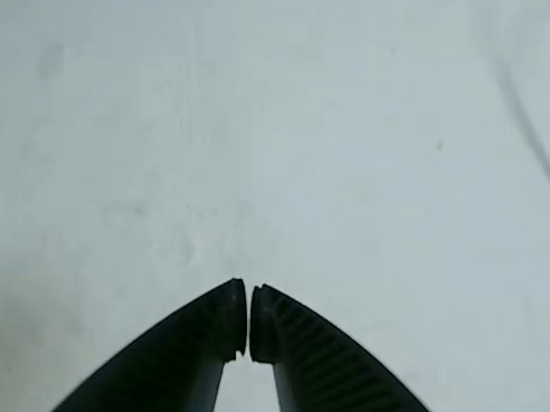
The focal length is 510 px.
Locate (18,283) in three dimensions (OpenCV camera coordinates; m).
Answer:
(-0.129, 0.039, 0.253)

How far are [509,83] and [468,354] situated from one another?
18.1 cm

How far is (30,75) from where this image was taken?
0.29 meters

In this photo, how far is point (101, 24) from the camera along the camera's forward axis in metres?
0.31

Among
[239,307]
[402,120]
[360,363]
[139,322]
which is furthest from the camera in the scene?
[402,120]

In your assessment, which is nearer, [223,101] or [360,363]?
[360,363]

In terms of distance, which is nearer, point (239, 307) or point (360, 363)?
point (360, 363)

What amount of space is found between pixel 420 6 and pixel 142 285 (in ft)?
0.86

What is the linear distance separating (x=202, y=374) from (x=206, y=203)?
0.19 metres

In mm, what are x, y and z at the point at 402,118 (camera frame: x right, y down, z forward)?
(80, -54, 320)

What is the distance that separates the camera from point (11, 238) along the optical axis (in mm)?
260

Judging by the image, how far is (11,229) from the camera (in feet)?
0.86

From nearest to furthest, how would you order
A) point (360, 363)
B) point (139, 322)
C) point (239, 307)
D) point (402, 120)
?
point (360, 363), point (239, 307), point (139, 322), point (402, 120)

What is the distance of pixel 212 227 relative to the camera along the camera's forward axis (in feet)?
0.91

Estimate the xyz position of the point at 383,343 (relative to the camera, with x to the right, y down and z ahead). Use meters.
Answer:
(0.058, 0.073, 0.270)

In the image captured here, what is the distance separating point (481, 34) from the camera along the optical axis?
13.88 inches

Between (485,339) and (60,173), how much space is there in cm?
24.9

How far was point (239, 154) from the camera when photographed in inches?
11.64

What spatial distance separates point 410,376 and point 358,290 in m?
0.05

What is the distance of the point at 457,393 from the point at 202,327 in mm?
203

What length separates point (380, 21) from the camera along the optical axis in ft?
1.13

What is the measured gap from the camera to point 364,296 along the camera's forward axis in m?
0.28
